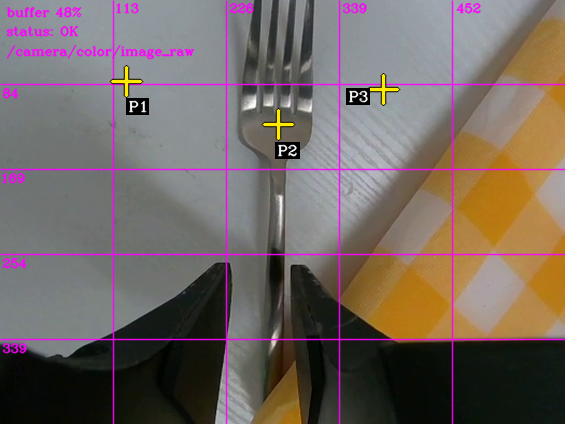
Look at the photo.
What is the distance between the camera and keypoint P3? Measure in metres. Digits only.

0.159

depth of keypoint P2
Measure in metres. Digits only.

0.154

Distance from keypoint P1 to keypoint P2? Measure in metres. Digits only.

0.055

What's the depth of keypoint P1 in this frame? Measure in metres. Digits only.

0.147

